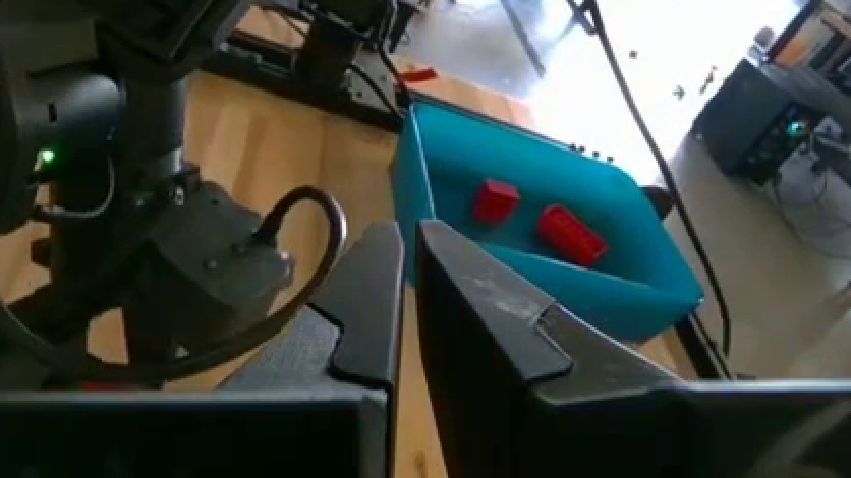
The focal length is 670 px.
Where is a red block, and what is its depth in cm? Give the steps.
Position in the image: (577, 243)
Edge pixels: (543, 214), (596, 259)
Apparent size = √((596 - 543)² + (259 - 214)²) = 70 px
Actual size ≈ 6.2 cm
Distance = focal length · actual size / apparent size = 670 · 6.2 / 70 = 59.3 cm
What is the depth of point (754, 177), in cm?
321.0
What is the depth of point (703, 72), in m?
3.853
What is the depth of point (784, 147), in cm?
311.6
